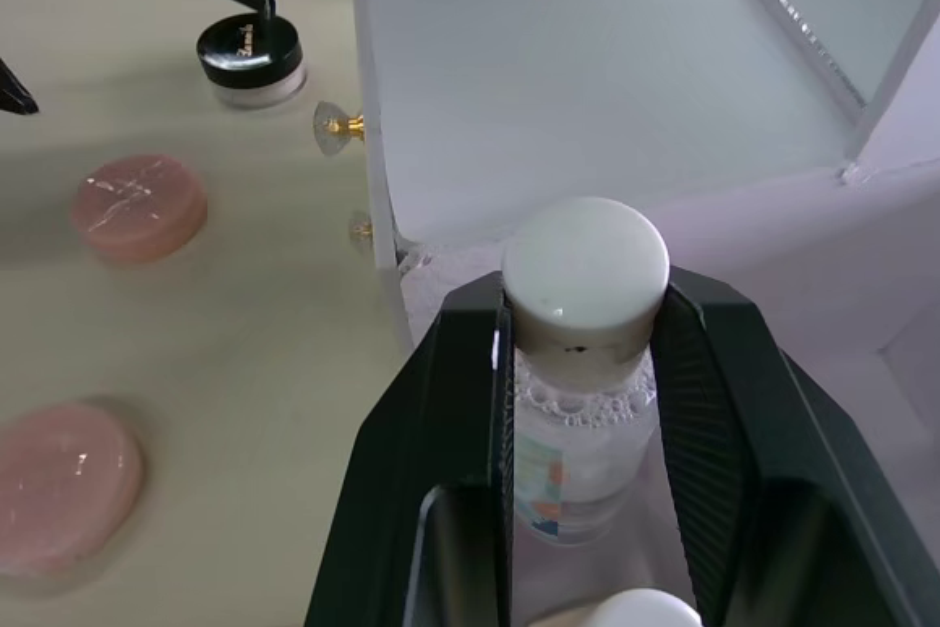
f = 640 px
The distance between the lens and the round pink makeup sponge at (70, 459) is 0.22 m.
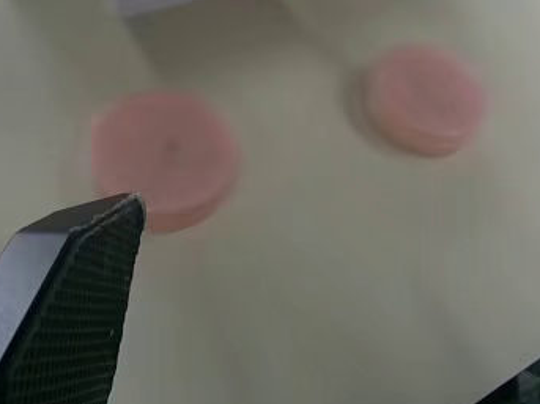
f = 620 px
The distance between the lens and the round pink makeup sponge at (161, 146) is 0.23 m.
